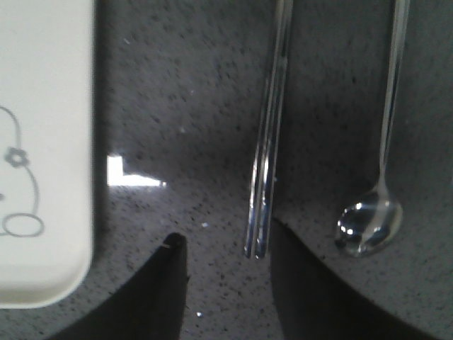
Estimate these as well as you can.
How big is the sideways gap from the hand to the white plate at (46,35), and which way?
Left: 9.1 centimeters.
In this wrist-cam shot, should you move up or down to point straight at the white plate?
Up.
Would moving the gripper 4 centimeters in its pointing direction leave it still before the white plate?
Yes.
